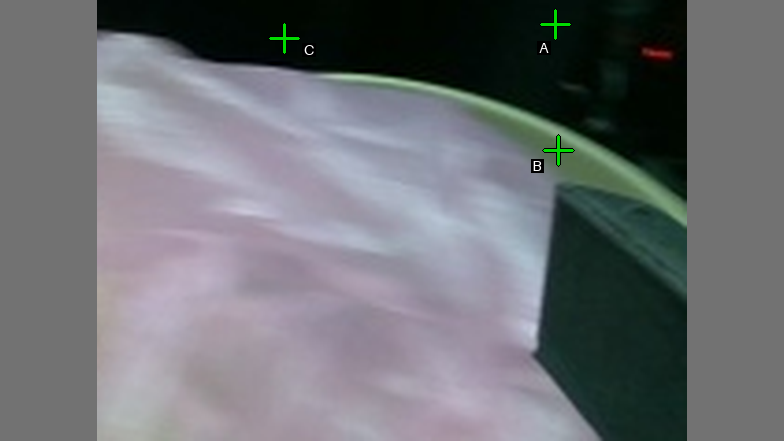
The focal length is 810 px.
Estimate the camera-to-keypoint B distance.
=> 0.37 m
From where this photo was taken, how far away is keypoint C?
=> 1.74 m
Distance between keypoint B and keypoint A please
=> 1.33 m
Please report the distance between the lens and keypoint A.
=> 1.63 m
